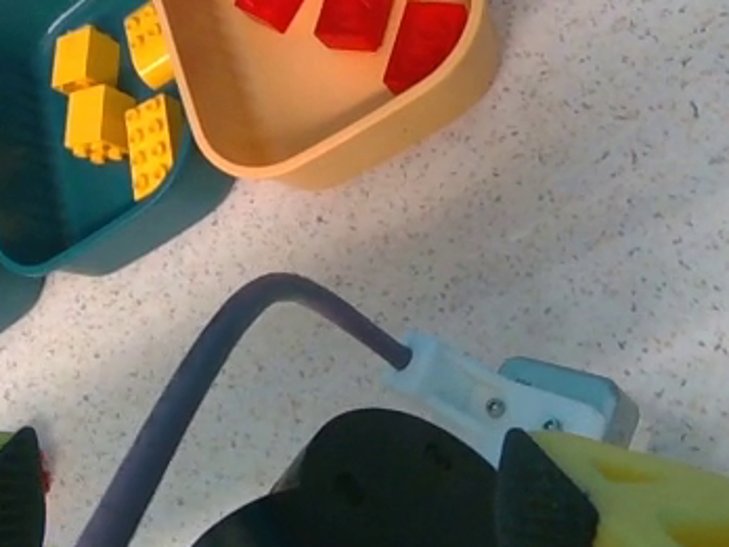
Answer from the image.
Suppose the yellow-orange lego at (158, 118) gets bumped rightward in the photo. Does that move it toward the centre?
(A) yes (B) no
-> A
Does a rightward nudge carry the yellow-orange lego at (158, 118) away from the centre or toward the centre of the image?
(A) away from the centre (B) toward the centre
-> B
